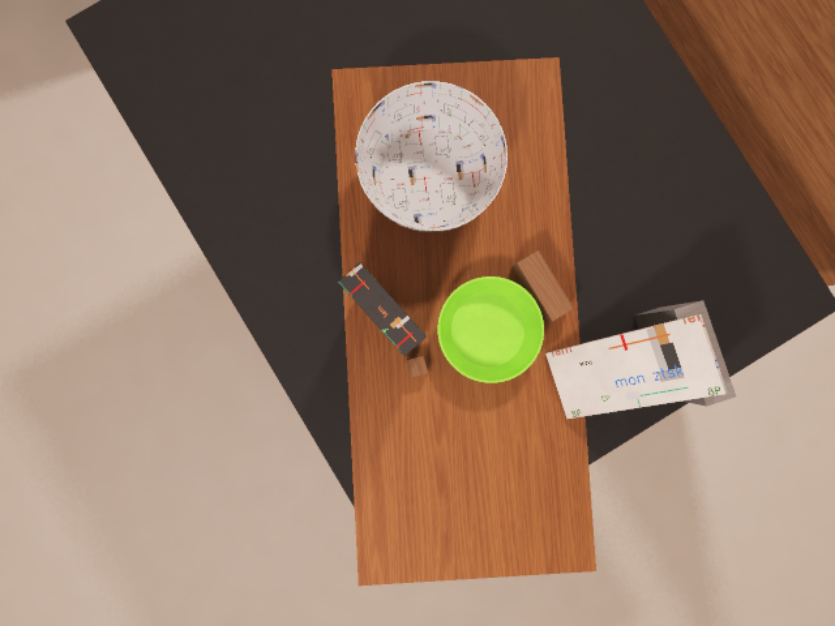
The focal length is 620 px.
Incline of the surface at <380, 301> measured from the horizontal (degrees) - 0°
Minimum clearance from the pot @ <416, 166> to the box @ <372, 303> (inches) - 2.7 in
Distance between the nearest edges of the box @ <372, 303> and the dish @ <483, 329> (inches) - 0.7 in
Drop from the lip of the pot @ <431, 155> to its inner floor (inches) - 3.5 in
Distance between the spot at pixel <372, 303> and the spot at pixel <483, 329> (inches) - 9.1 in
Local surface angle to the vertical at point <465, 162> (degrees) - 90°
